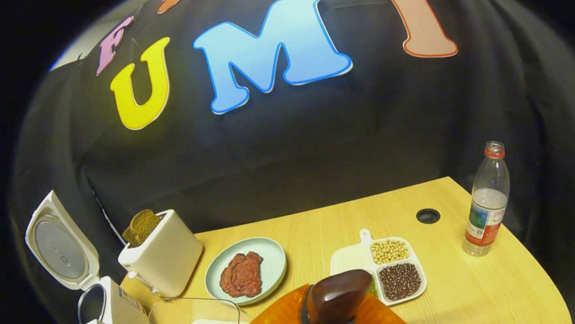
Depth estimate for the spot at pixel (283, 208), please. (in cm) About 54.4 cm.
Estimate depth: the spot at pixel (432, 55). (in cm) About 31.9 cm.
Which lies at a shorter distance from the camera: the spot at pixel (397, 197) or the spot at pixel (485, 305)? The spot at pixel (485, 305).
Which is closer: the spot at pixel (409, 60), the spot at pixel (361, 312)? The spot at pixel (361, 312).
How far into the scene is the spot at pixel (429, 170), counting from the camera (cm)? About 42.7 cm.
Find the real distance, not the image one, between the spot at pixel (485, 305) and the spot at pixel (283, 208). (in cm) About 51.7 cm.
